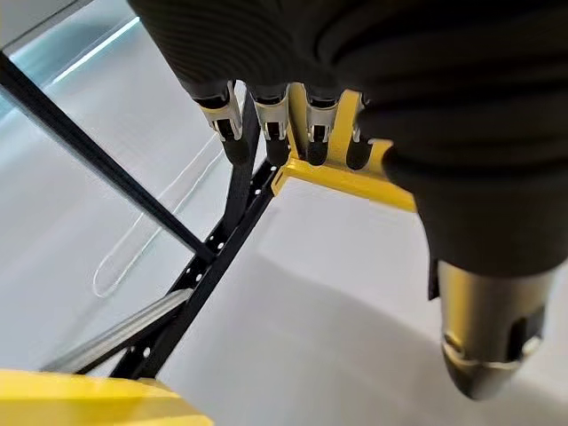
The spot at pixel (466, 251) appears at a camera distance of 63 millimeters.
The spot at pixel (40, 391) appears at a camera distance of 95 millimeters.
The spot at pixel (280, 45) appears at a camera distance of 69 millimeters.
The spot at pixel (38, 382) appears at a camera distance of 100 millimeters.
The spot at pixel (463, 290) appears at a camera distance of 72 millimeters.
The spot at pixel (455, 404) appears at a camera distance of 249 millimeters.
